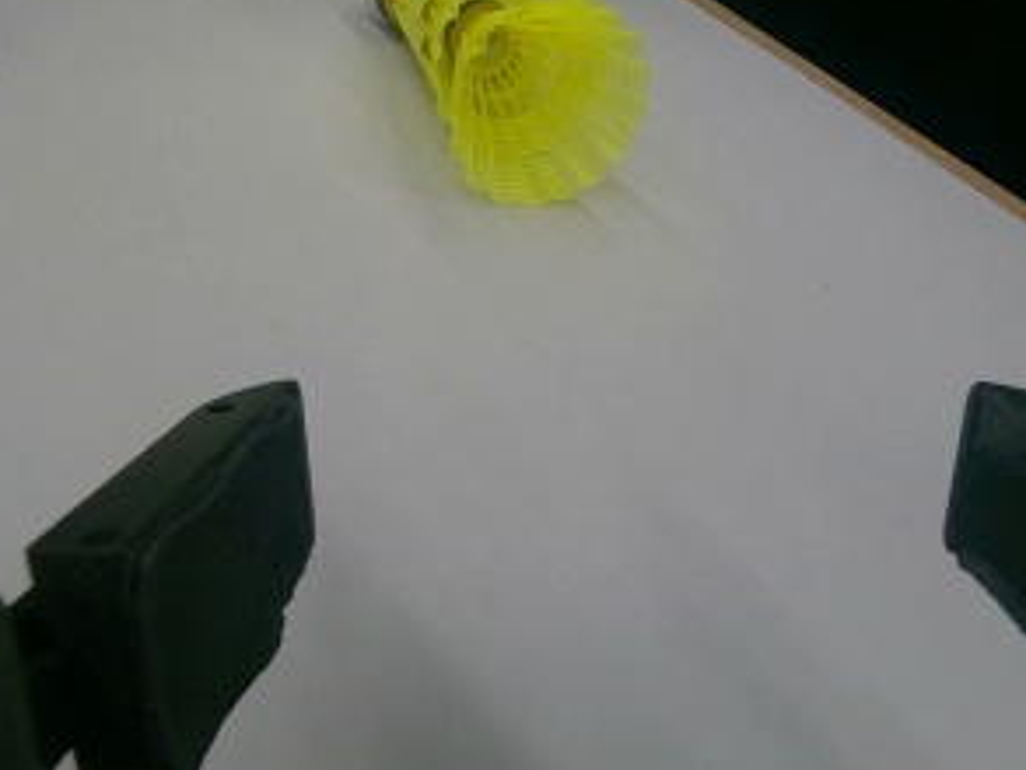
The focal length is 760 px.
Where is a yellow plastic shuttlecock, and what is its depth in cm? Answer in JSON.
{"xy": [523, 47], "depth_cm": 25.2}
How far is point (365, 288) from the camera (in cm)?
19.6
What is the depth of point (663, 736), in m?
0.137
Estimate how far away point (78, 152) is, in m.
0.198
